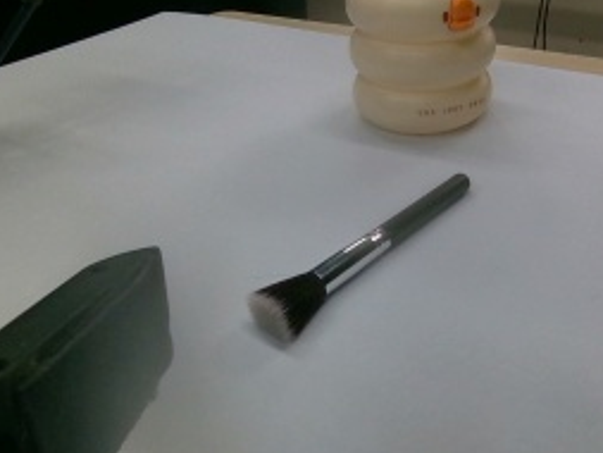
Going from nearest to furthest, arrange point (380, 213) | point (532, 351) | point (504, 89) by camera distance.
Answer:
point (532, 351) < point (380, 213) < point (504, 89)

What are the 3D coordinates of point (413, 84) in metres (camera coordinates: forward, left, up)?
(0.334, -0.074, 0.093)

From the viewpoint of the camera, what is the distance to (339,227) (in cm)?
28.5

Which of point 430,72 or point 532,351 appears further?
point 430,72

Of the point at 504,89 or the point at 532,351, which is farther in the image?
the point at 504,89

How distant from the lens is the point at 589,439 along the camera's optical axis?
16.5 cm

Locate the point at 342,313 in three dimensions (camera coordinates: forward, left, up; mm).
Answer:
(232, -19, -39)

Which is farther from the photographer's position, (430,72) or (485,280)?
(430,72)

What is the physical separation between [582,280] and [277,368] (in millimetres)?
144

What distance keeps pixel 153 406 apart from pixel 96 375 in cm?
14.9

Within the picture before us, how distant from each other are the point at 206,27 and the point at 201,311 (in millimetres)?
487

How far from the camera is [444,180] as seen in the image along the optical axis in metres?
0.31

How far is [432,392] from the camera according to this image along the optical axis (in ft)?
0.63

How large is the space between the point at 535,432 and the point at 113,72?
51.3cm

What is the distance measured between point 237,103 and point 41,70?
258 mm

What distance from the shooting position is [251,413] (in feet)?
0.65

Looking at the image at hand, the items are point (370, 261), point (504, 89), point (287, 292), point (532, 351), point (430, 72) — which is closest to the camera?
point (532, 351)

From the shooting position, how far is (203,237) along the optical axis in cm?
29.4

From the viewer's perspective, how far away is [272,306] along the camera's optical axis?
0.22 meters

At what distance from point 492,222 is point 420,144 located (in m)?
0.10

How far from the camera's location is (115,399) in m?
0.08

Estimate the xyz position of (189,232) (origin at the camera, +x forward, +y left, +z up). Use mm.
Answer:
(301, 61, -3)

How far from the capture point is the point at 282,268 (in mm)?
263
